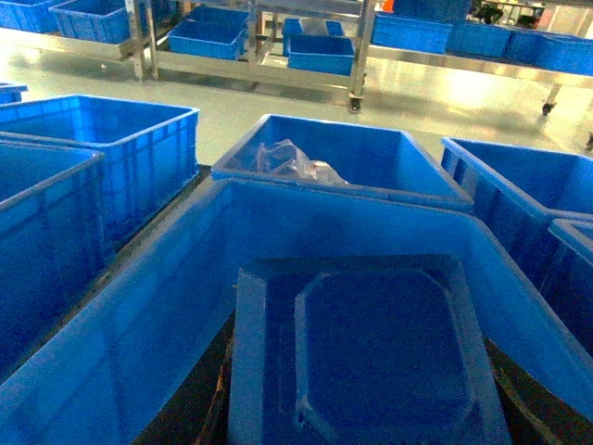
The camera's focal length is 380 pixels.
(1) What's the as-the-crow-flies distance from the blue bin at (139,314) to the surface at (529,428) in centimeters?
Solution: 26.6 cm or so.
(2) Along the viewing direction, how far away is the surface at (484,248) in centimeters?
Solution: 39.4 cm from the camera.
(3) How far is the surface at (577,390) from me, looking through this camera in centimeters?
Solution: 23.4 cm, roughly.
(4) Estimate depth: the blue bin at (139,314). Use centimeters.
Solution: Roughly 27.3 cm.
